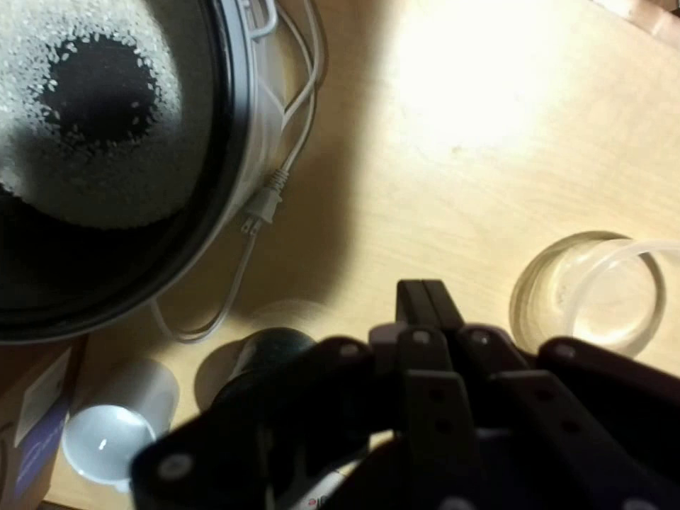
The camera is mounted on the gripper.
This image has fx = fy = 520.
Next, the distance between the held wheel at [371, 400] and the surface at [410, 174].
no held wheel in this image
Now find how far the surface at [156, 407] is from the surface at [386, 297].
228 millimetres
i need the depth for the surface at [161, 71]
330 millimetres
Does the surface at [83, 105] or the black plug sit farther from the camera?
no black plug in view
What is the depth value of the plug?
445 millimetres
